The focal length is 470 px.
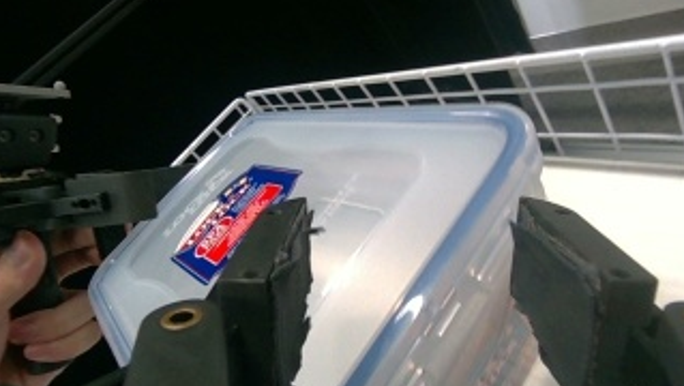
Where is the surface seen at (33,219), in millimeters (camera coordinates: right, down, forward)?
(-144, 13, 227)

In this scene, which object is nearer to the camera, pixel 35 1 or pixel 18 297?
pixel 18 297

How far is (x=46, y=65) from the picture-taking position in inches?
36.93

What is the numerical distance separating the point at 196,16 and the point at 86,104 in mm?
314

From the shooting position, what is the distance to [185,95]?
1133 millimetres

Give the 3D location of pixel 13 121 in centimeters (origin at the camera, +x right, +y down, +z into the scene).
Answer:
(-18.2, -4.0, 27.2)

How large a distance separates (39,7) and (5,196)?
93.1cm

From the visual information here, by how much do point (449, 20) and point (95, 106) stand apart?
34.67 inches

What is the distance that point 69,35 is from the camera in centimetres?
95.6

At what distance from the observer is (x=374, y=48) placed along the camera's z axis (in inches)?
55.67

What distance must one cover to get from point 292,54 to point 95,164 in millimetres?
563

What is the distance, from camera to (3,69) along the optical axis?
3.131ft

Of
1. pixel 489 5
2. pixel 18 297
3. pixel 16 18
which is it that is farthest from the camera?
pixel 489 5

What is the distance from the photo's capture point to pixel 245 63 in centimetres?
121.3

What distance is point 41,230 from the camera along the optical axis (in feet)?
0.784

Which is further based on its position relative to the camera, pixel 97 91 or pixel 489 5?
pixel 489 5

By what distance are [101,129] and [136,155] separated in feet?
0.288

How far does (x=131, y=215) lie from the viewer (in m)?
0.222

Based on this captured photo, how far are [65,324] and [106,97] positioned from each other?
2.851 ft

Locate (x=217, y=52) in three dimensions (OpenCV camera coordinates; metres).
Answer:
(-0.298, -0.340, 1.160)

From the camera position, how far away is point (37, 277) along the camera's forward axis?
0.820ft

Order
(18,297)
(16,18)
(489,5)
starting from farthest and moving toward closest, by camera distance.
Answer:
(489,5) → (16,18) → (18,297)

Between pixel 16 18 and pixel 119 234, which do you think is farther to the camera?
pixel 16 18
